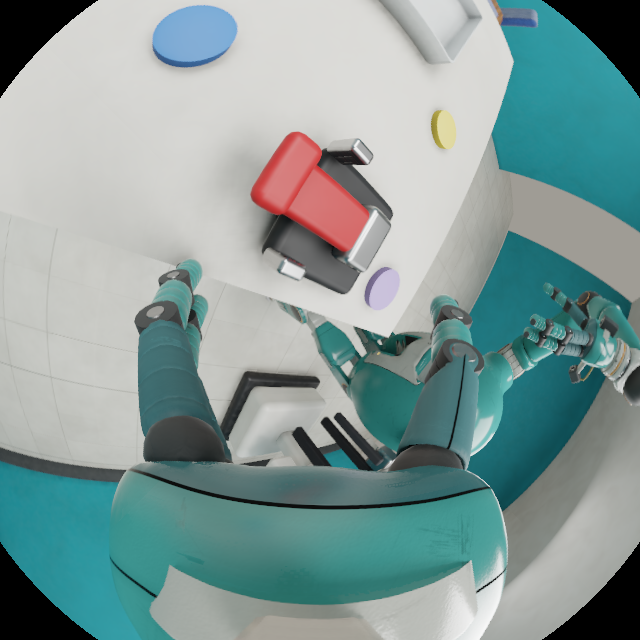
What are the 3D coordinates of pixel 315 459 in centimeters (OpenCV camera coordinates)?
(-2.5, 77.5, 114.7)

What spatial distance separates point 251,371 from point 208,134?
4.910 feet

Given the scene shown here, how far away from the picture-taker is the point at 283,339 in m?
1.52

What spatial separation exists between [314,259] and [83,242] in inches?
43.18

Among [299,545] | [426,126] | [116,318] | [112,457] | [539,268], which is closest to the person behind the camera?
[299,545]

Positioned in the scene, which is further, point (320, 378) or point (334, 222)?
point (320, 378)

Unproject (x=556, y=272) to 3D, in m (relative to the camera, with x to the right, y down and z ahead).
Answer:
(4.509, -0.906, 2.778)

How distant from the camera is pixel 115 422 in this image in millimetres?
1005

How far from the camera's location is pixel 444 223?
262 mm

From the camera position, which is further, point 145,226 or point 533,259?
point 533,259

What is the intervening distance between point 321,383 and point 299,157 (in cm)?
207.3

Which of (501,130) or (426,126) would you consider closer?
(426,126)

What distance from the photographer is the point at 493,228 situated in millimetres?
2917

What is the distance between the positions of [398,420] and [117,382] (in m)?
1.39

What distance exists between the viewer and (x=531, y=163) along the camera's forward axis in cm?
163.7

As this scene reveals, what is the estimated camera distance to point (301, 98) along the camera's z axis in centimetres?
10.3

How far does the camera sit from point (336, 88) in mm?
108

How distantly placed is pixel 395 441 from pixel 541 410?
174.27 inches

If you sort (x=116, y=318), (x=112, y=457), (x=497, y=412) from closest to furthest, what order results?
1. (x=497, y=412)
2. (x=116, y=318)
3. (x=112, y=457)

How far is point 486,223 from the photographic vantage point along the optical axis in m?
2.64

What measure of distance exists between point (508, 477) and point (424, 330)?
349.2 centimetres

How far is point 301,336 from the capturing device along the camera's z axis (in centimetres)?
160.5

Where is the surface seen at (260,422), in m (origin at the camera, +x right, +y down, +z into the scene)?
(-0.373, 0.643, 1.345)
